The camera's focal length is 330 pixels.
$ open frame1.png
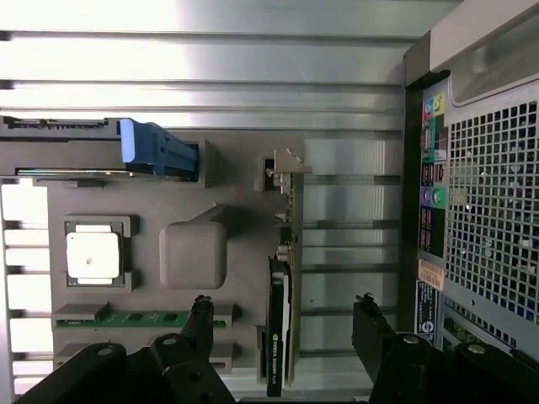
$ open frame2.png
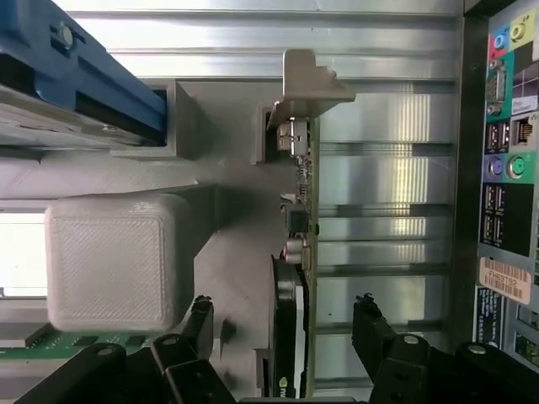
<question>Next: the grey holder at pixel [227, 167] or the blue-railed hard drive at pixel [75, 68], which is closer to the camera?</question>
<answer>The blue-railed hard drive</answer>
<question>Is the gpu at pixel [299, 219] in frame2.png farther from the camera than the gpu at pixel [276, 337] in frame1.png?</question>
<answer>No</answer>
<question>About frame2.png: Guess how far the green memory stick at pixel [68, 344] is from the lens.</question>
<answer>19.6 centimetres</answer>
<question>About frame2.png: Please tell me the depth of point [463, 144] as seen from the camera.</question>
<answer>19.6 centimetres</answer>
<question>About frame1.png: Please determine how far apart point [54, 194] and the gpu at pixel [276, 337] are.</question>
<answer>21.9 centimetres</answer>
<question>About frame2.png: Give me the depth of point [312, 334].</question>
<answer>14.5 centimetres</answer>
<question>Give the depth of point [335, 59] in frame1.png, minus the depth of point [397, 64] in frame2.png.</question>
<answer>7.5 centimetres</answer>
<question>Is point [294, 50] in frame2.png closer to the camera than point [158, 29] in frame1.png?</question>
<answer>Yes</answer>
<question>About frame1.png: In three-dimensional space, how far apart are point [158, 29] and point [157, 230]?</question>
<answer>17.1 centimetres</answer>
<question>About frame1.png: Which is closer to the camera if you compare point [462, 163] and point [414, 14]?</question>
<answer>Point [462, 163]</answer>
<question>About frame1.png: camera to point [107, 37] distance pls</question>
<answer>27.8 centimetres</answer>
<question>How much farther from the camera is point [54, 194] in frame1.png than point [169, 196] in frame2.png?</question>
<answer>20.5 centimetres</answer>
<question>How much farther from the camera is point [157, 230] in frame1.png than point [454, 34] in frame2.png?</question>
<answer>8.1 centimetres</answer>
